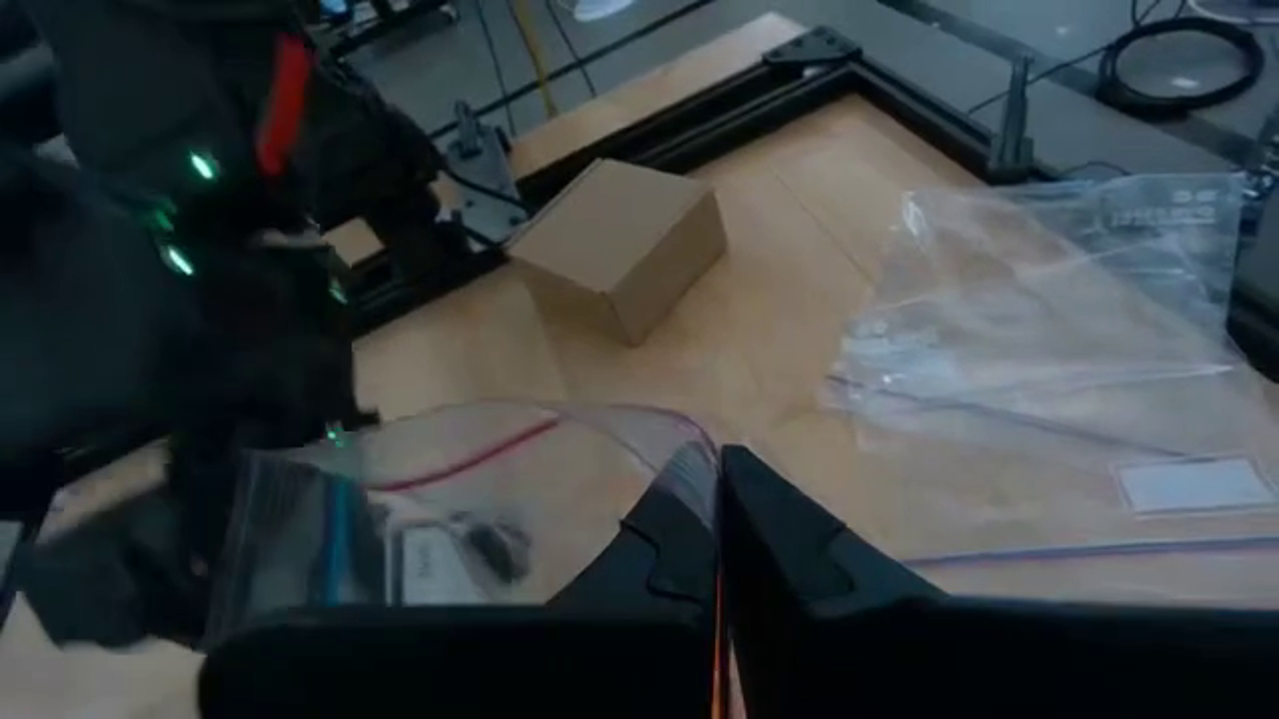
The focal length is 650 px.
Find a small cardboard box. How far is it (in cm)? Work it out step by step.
Pixel: (620, 246)
Opposite edges: (556, 315), (681, 177)
Apparent size = sqrt((681 - 556)**2 + (315 - 177)**2) = 186 px
Real size ~ 12.6 cm
Distance from the camera = focal length * real size / apparent size = 650 * 12.6 / 186 = 44.0 cm
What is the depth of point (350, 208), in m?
0.451
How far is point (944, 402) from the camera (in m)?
0.327
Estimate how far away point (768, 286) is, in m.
0.417
